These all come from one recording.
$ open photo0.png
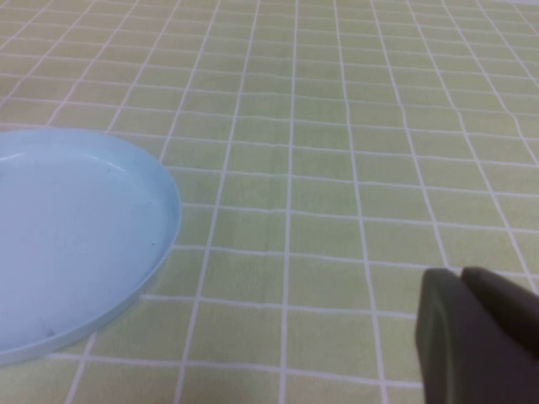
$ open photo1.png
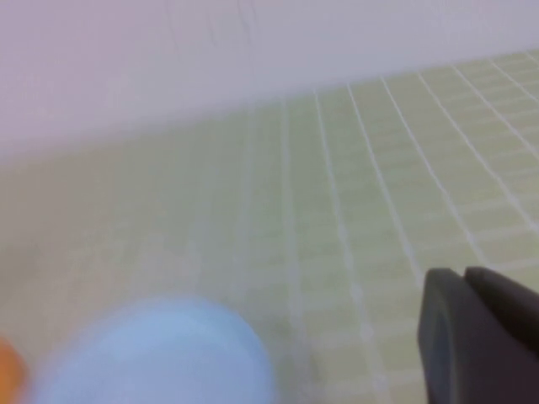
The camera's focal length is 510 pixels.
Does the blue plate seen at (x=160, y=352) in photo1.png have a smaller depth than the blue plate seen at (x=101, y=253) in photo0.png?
nope

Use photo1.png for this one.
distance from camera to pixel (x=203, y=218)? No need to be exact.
approximately 52 centimeters

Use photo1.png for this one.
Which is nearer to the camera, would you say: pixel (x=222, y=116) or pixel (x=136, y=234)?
pixel (x=136, y=234)

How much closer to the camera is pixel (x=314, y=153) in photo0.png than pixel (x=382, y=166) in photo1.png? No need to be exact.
13 centimeters

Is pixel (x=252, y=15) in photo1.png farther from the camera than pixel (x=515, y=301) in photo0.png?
yep

